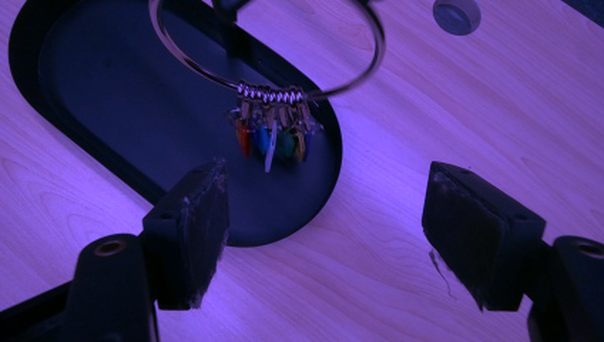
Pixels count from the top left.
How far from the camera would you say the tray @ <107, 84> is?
About 27.4 cm.

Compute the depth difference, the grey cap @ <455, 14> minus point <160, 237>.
About 24.2 cm.

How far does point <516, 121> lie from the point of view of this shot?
About 29.3 cm.

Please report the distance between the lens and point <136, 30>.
About 28.4 cm.

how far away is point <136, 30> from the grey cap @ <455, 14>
About 31.1 cm.

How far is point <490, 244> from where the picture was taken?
About 7.2 cm.

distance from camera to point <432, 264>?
About 26.3 cm.

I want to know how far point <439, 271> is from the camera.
About 26.2 cm.

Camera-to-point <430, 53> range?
About 30.1 cm.

